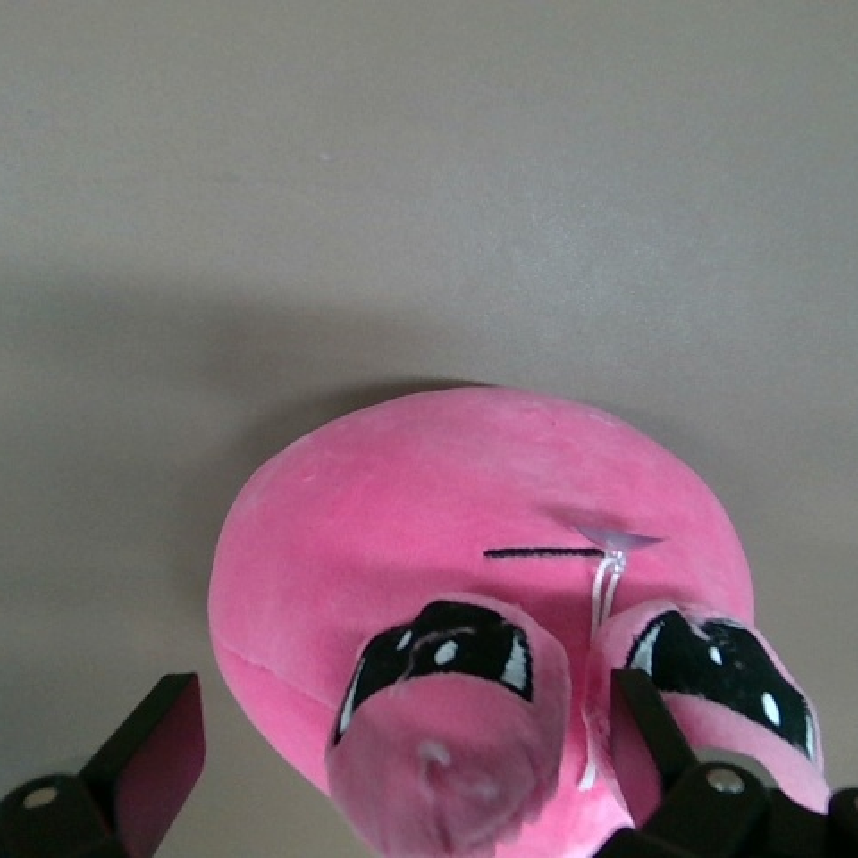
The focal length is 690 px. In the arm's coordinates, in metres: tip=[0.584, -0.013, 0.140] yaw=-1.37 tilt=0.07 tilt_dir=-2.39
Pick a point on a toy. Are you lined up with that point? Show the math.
Toy: pixel (442, 567)
Spot straight below the gripper: (406, 683)
Gap right in the image ~ 0.009 m
Gap up in the image ~ 0.021 m
Image right, in the arm's axes = (cos(yaw), sin(yaw)) = (cos(-1.37), sin(-1.37)) = (0.199, -0.980)
Image up, in the arm's axes = (-sin(yaw), cos(yaw)) = (0.980, 0.199)
Move = gap right * image right + gap up * image up = 0.009 * (0.199, -0.980) + 0.021 * (0.980, 0.199) = (0.022, -0.005) m
Goal = tip + move = (0.584, -0.013) + (0.022, -0.005) = (0.606, -0.018) m
Distance to move = sqrt(0.022**2 + (-0.005)**2) = 0.023 m
Lined up (within 0.02 m)? 0.023 >= 0.02, so no
